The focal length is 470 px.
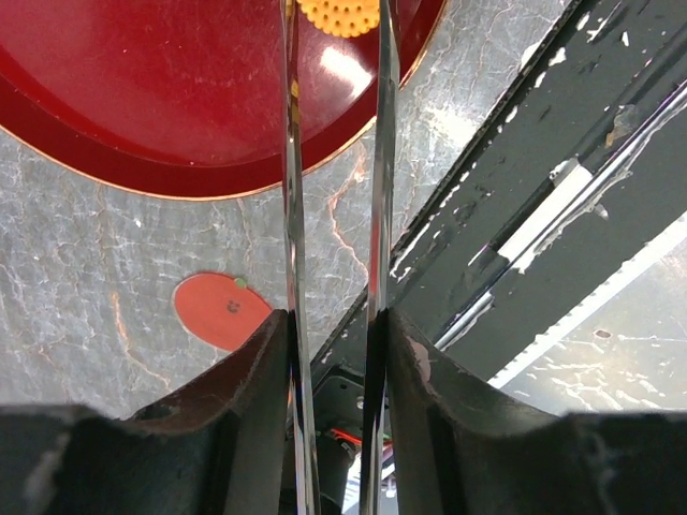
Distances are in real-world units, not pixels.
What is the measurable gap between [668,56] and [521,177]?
84 millimetres

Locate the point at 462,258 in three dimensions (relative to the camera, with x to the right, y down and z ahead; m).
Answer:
(0.076, 0.000, 0.297)

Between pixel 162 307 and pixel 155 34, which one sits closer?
pixel 155 34

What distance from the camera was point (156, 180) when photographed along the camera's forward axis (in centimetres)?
27.9

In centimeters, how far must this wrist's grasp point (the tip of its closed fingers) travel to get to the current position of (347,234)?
15.6

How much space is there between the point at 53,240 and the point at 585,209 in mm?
366

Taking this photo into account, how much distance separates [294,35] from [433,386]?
0.202m

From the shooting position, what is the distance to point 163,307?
0.371 metres

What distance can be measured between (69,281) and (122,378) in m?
0.117

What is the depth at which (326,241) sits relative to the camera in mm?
307

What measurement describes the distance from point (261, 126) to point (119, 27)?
8.8 centimetres

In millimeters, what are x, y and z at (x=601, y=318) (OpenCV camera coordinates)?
(170, 40, 303)

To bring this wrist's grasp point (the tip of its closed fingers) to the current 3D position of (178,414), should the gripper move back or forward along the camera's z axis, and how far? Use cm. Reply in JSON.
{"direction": "back", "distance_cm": 8.0}

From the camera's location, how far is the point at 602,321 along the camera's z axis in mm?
304

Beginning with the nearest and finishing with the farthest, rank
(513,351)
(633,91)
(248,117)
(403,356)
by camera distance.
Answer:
1. (403,356)
2. (633,91)
3. (248,117)
4. (513,351)

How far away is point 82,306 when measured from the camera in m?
0.386

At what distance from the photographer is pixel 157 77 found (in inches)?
10.11

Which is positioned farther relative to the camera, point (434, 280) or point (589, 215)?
point (434, 280)

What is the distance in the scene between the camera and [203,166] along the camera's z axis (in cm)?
28.4

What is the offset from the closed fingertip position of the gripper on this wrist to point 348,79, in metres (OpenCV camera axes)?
(0.004, -0.111, 0.091)

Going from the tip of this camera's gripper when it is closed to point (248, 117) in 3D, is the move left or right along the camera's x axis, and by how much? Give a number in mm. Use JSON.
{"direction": "left", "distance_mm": 52}

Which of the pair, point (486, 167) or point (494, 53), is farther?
point (486, 167)

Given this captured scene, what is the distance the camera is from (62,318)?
0.399 metres

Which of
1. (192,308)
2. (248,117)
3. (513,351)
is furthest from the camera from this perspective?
(192,308)

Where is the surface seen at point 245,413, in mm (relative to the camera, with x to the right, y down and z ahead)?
(-15, 24, 70)

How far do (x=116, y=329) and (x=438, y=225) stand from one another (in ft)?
0.944

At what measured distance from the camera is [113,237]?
1.102 ft
